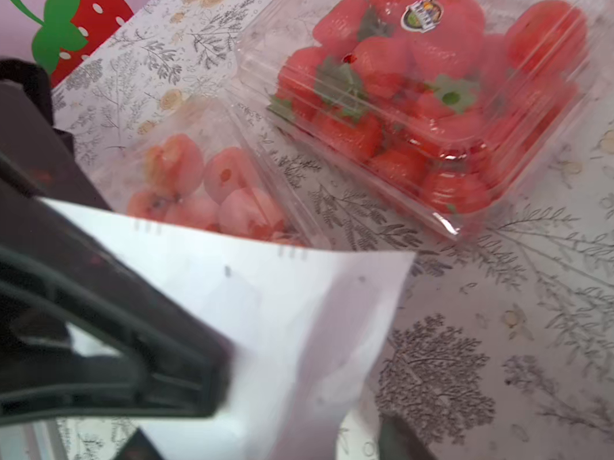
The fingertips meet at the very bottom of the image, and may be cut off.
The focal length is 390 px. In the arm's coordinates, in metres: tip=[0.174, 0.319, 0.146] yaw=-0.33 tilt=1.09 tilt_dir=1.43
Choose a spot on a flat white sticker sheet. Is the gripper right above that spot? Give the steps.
Flat white sticker sheet: pixel (292, 316)
Spot straight below the gripper: (272, 444)
Error right in the image ~ 0.019 m
Error up in the image ~ 0.012 m
Image right, in the arm's axes = (cos(yaw), sin(yaw)) = (cos(-0.33), sin(-0.33)) = (0.946, -0.324)
Image up, in the arm's axes = (-sin(yaw), cos(yaw)) = (0.324, 0.946)
Move = error right * image right + error up * image up = 0.019 * (0.946, -0.324) + 0.012 * (0.324, 0.946) = (0.022, 0.005) m
New position = tip + move = (0.174, 0.319) + (0.022, 0.005) = (0.196, 0.324) m
Length of the move = sqrt(0.022**2 + 0.005**2) = 0.023 m
Lined up (within 0.02 m)? 0.023 >= 0.02, so no
